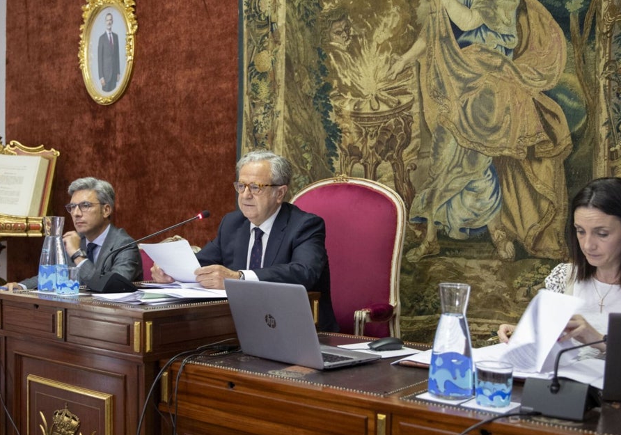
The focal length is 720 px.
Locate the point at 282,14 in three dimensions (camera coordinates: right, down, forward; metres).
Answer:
(-0.15, -1.04, 3.73)

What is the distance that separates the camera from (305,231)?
109 inches

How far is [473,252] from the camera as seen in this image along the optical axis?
126 inches

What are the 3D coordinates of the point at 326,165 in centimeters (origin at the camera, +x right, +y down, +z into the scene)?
(8, -26, 365)

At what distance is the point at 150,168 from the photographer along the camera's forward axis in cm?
448

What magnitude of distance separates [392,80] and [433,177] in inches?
20.2

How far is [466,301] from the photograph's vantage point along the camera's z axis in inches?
57.0

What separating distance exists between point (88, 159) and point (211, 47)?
1316 millimetres

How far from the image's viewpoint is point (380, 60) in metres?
3.49

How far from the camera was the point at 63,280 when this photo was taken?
220cm

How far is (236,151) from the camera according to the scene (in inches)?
157

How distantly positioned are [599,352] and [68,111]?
417 centimetres

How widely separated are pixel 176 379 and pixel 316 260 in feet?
3.19

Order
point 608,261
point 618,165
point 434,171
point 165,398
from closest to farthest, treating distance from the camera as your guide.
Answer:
point 165,398 → point 608,261 → point 618,165 → point 434,171

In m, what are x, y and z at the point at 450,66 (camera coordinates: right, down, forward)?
(0.62, -0.67, 3.26)

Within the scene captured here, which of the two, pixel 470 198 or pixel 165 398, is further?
pixel 470 198

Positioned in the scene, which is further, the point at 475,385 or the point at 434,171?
the point at 434,171

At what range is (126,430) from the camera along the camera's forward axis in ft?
6.15

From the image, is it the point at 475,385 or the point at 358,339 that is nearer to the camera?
the point at 475,385

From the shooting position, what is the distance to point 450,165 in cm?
328

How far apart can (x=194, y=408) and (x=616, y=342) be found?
3.22 ft

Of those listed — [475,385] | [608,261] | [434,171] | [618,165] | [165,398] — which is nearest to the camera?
[475,385]

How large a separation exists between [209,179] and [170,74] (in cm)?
74
